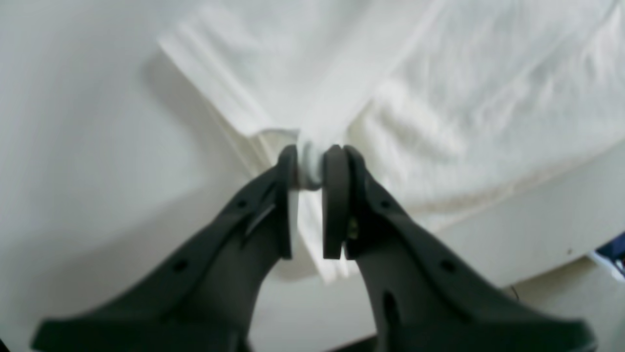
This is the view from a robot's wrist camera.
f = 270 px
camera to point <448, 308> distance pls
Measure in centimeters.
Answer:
5.1 centimeters
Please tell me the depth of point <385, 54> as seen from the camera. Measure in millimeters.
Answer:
143 millimeters
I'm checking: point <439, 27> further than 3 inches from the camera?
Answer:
Yes
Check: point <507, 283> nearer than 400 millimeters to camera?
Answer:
Yes
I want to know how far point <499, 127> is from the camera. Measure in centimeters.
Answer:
14.9 centimeters
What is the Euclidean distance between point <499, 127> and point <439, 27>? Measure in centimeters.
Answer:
6.4 centimeters
